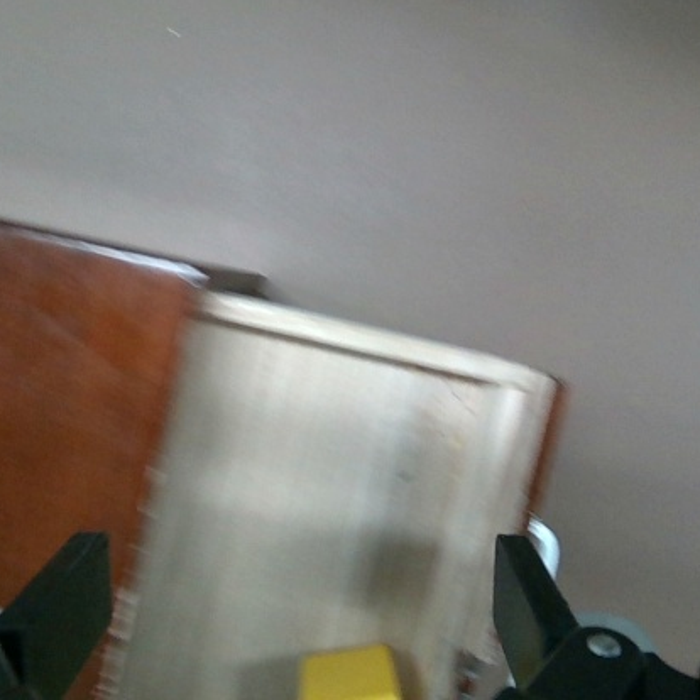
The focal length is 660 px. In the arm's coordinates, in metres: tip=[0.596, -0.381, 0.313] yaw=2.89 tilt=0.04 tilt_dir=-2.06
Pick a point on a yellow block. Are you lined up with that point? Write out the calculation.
Yellow block: at (352, 673)
Going straight down, the gripper lands at: (324, 393)
Gap right in the image ≈ 0.012 m
Gap up in the image ≈ -0.152 m
Image right, in the arm's axes = (cos(yaw), sin(yaw)) = (cos(2.89), sin(2.89)) = (-0.969, 0.249)
Image up, in the arm's axes = (-sin(yaw), cos(yaw)) = (-0.249, -0.969)
Move = gap right · image right + gap up · image up = 0.012 · (-0.969, 0.249) + (-0.152) · (-0.249, -0.969) = (0.026, 0.150) m
Target = tip + move = (0.596, -0.381) + (0.026, 0.150) = (0.622, -0.231) m
Distance to move = √(0.026² + 0.150²) = 0.152 m
Lined up (within 0.02 m)? 0.152 ≥ 0.02, so no
